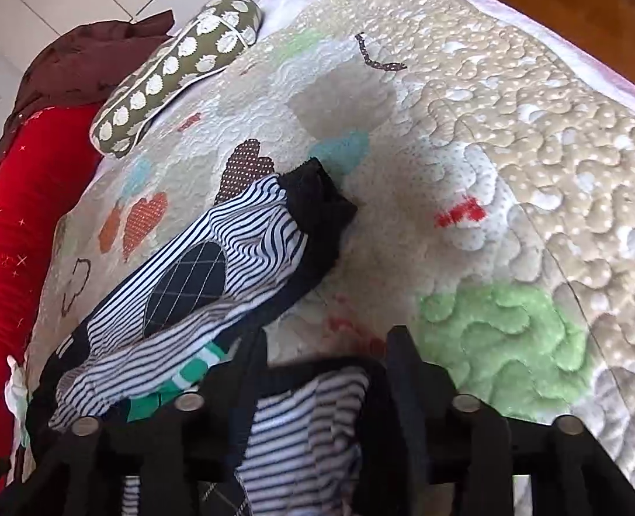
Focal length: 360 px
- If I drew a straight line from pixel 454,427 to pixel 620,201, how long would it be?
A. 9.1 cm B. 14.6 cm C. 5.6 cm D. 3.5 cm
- B
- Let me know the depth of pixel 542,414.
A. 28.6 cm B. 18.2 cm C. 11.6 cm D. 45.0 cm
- C
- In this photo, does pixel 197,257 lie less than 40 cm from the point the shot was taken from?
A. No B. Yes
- B
